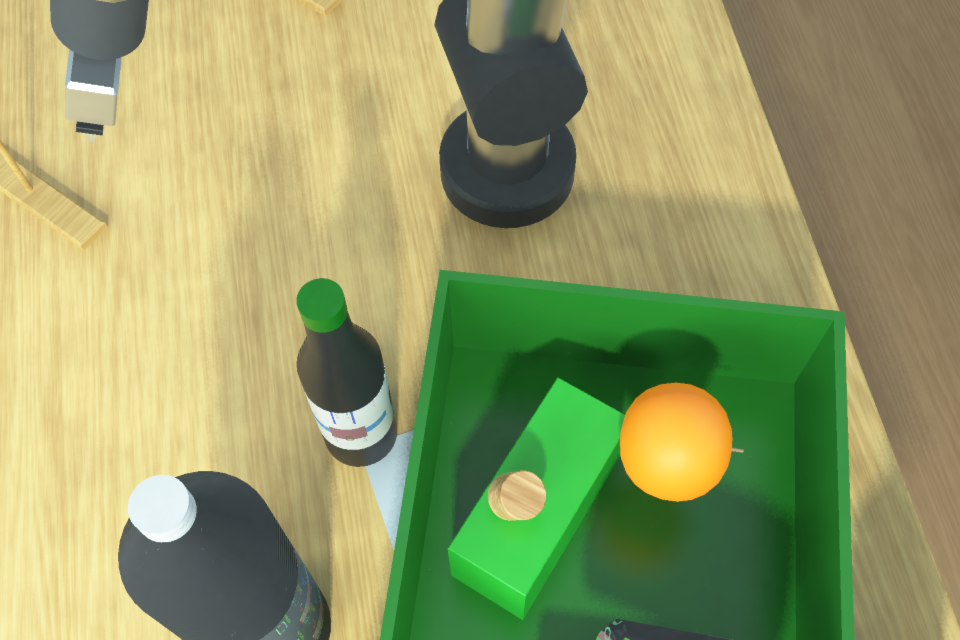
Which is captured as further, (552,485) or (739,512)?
(739,512)

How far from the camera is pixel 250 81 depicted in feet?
3.438

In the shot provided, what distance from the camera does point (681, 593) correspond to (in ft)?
2.685

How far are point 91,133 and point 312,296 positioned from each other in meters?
0.179

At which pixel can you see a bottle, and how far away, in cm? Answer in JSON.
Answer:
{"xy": [216, 563], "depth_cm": 56.9}

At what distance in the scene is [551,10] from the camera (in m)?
0.770

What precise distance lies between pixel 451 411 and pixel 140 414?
257 millimetres

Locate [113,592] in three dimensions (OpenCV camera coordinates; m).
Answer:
(-0.280, 0.208, 0.827)

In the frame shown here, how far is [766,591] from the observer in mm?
818

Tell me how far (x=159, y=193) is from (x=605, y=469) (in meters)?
0.485

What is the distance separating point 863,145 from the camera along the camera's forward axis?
198.4 centimetres

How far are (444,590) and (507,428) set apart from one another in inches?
5.51

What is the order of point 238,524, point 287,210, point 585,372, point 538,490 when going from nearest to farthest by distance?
1. point 238,524
2. point 538,490
3. point 585,372
4. point 287,210

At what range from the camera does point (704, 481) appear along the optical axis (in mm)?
739

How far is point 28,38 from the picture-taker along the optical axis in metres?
1.075

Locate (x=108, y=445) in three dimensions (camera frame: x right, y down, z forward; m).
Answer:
(-0.302, 0.102, 0.880)

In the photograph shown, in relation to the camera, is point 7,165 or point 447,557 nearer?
point 447,557

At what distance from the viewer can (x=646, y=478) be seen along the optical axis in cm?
74.4

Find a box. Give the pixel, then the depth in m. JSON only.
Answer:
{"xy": [571, 481], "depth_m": 0.775}
